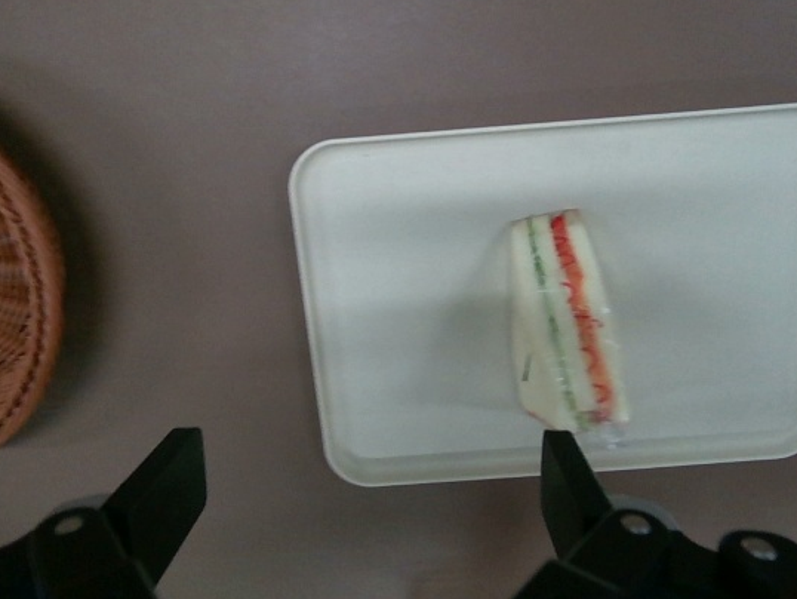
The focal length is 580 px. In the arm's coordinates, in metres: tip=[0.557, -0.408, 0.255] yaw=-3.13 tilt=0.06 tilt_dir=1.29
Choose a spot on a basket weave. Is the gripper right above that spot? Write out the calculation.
Basket weave: at (3, 270)
Spot straight below the gripper: (406, 249)
Gap right in the picture ≈ -0.283 m
Gap up in the picture ≈ -0.011 m
Picture right, in the arm's axes = (cos(yaw), sin(yaw)) = (cos(-3.13), sin(-3.13)) = (-1.000, -0.012)
Picture up, in the arm's axes = (-sin(yaw), cos(yaw)) = (0.012, -1.000)
Move = gap right × picture right + gap up × picture up = -0.283 × (-1.000, -0.012) + (-0.011) × (0.012, -1.000) = (0.283, 0.014) m
Target = tip + move = (0.557, -0.408) + (0.283, 0.014) = (0.840, -0.394) m
Distance to move = √(0.283² + 0.014²) = 0.283 m
Lined up (within 0.02 m)? 0.283 ≥ 0.02, so no
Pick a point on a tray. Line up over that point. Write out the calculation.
Tray: at (714, 208)
Spot straight below the gripper: (406, 249)
Gap right in the picture ≈ 0.215 m
Gap up in the picture ≈ 0.028 m
Picture right, in the arm's axes = (cos(yaw), sin(yaw)) = (cos(-3.13), sin(-3.13)) = (-1.000, -0.012)
Picture up, in the arm's axes = (-sin(yaw), cos(yaw)) = (0.012, -1.000)
Move = gap right × picture right + gap up × picture up = 0.215 × (-1.000, -0.012) + 0.028 × (0.012, -1.000) = (-0.215, -0.031) m
Target = tip + move = (0.557, -0.408) + (-0.215, -0.031) = (0.342, -0.439) m
Distance to move = √((-0.215)² + (-0.031)²) = 0.217 m
Lined up to begin with (within 0.02 m)? 0.217 ≥ 0.02, so no
